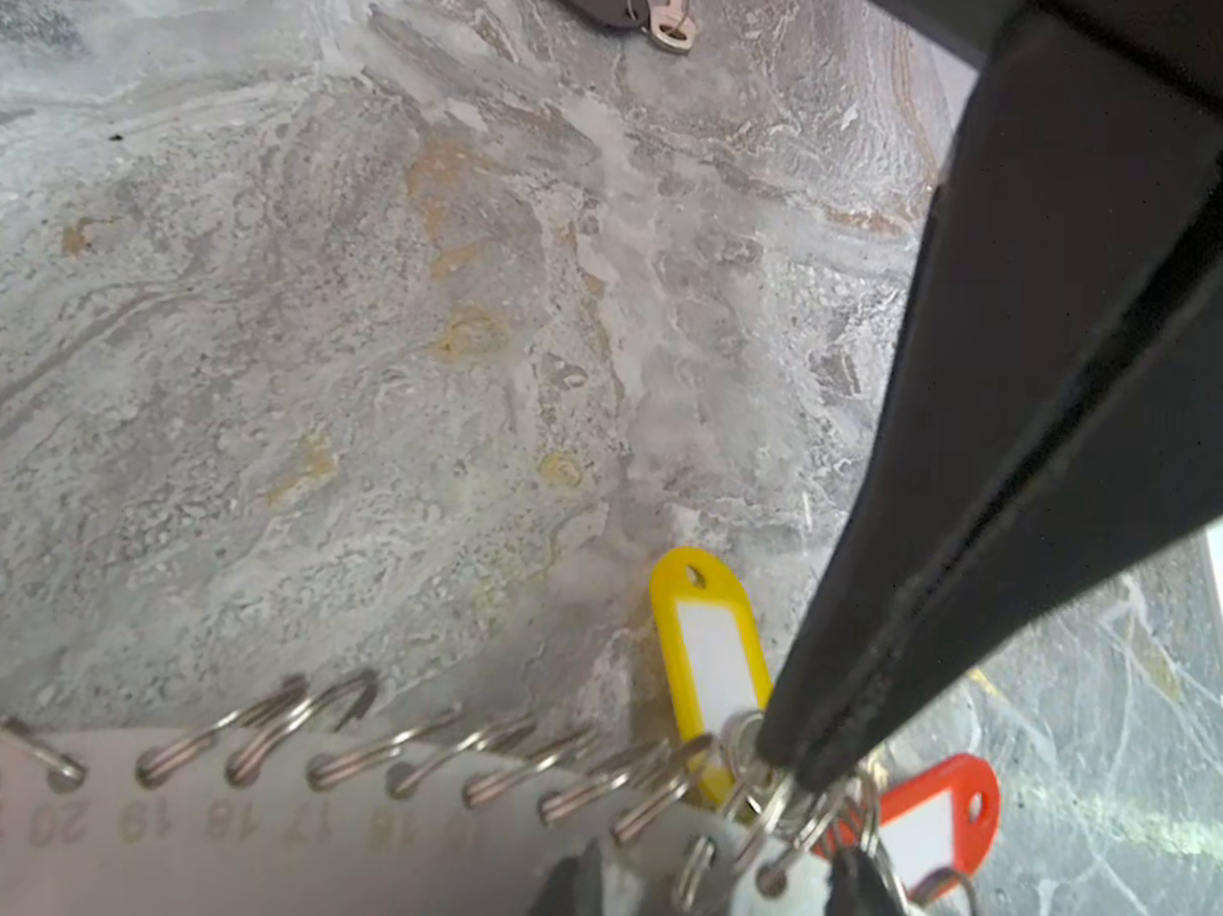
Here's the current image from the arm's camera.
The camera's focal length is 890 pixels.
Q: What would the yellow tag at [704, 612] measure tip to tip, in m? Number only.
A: 0.030
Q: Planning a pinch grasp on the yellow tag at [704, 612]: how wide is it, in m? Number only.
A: 0.018
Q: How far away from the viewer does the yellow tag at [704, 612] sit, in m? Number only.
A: 0.160
